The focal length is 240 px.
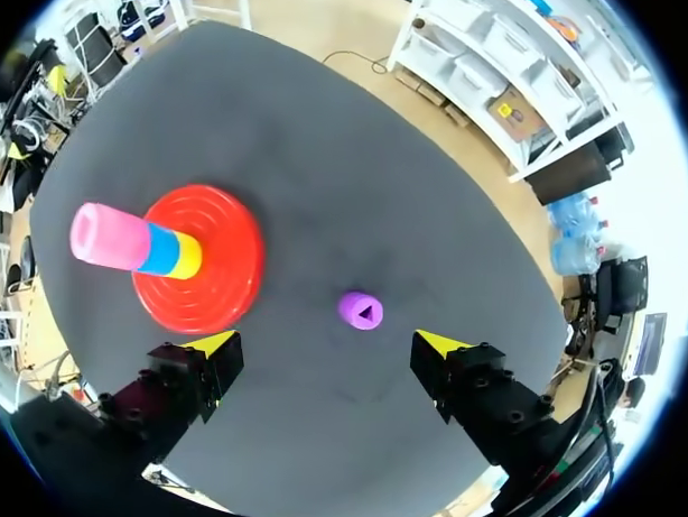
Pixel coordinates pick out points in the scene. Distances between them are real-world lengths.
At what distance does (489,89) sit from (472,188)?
3.657 feet

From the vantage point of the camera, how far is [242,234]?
231 mm

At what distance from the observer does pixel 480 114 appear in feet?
3.477

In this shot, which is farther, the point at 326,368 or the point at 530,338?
the point at 530,338

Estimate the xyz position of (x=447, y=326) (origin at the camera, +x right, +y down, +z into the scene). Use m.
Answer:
(0.135, 0.089, 0.278)

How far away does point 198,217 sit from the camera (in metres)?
0.223

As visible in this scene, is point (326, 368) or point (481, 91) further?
point (481, 91)

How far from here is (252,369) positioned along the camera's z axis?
23.5cm

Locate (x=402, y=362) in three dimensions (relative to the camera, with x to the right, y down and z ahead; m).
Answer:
(0.072, 0.127, 0.263)

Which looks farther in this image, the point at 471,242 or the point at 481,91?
the point at 481,91

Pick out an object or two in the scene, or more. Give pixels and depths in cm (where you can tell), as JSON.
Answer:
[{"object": "purple cylinder", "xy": [361, 310], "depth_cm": 21.0}, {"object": "pink cylinder", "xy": [103, 234]}]

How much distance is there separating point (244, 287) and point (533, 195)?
6.045 ft

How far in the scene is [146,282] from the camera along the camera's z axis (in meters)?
0.204

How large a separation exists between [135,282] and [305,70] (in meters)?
0.395

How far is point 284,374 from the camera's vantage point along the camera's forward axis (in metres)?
0.240

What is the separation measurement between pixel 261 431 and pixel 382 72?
5.730 feet

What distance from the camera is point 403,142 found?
0.974ft

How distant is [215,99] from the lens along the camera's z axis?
10.30 inches
